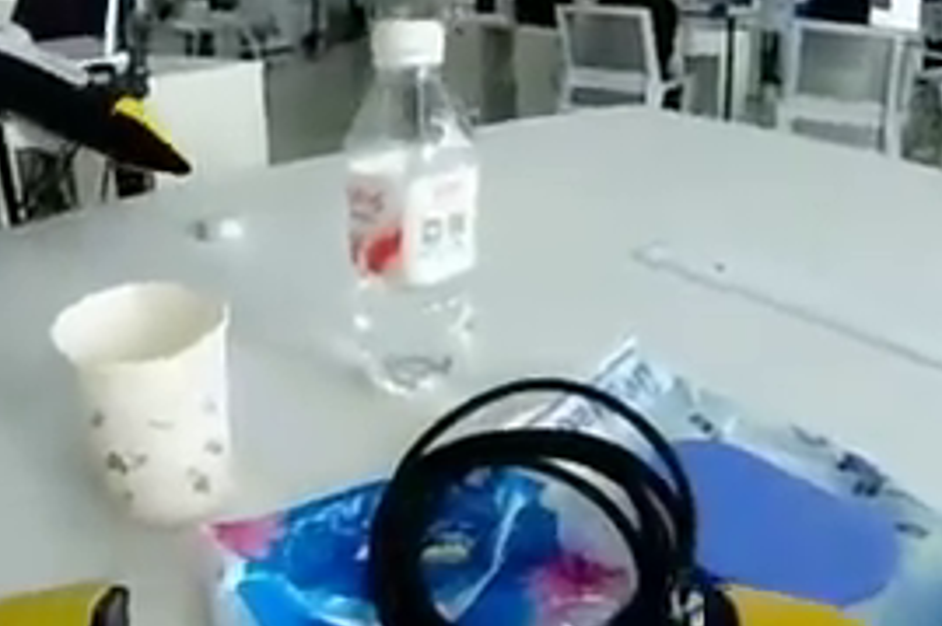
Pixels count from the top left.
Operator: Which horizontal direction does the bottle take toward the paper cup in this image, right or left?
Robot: Left.
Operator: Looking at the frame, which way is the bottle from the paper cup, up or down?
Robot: Up.
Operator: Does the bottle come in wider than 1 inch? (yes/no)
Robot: Yes.
